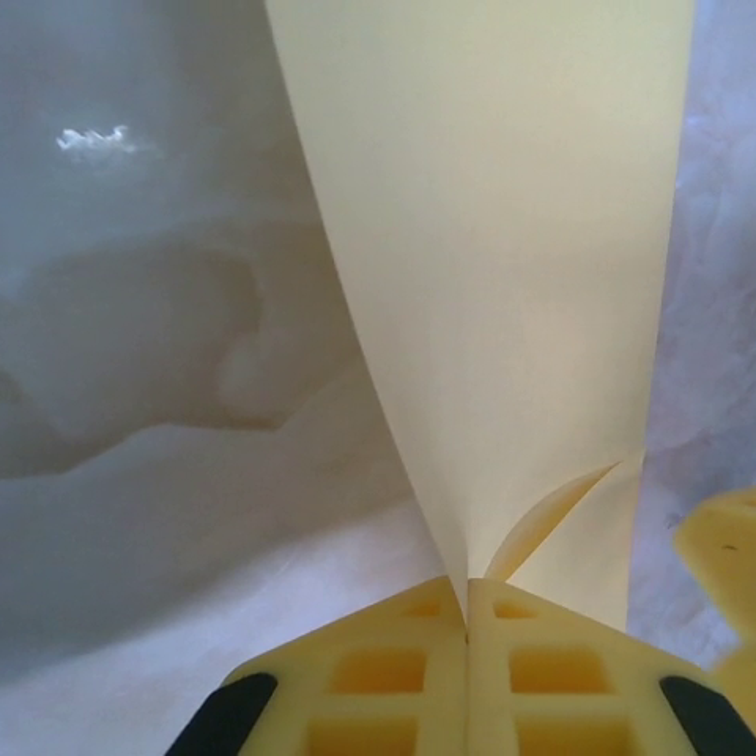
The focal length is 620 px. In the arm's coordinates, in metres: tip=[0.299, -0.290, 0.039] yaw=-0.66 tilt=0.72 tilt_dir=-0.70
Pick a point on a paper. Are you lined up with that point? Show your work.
Paper: at (504, 284)
Spot straight below the gripper: (381, 531)
Offset right in the picture: about 0.028 m
Offset up in the picture: about 0.039 m
Picture right, in the arm's axes = (cos(yaw), sin(yaw)) = (cos(-0.66), sin(-0.66)) = (0.790, -0.613)
Picture up, in the arm's axes = (-sin(yaw), cos(yaw)) = (0.613, 0.790)
Move = offset right * picture right + offset up * picture up = 0.028 * (0.790, -0.613) + 0.039 * (0.613, 0.790) = (0.046, 0.014) m
Goal = tip + move = (0.299, -0.290) + (0.046, 0.014) = (0.345, -0.276) m
Distance to move = sqrt(0.046^2 + 0.014^2) = 0.048 m
Lined up (within 0.02 m)? 0.048 >= 0.02, so no
